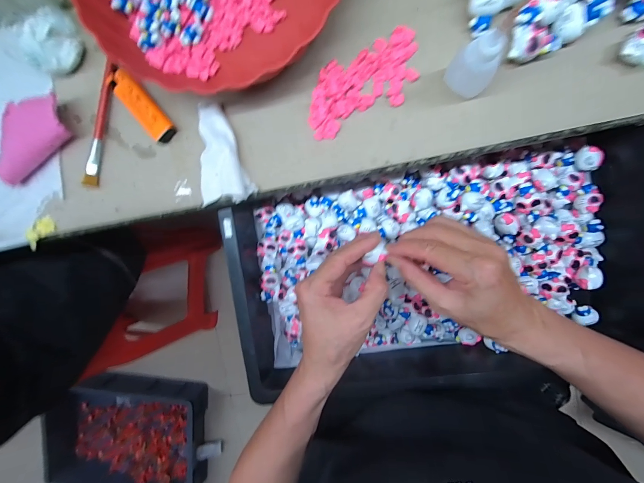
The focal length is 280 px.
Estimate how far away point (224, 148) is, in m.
0.273
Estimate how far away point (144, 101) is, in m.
0.273
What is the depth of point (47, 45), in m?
0.278
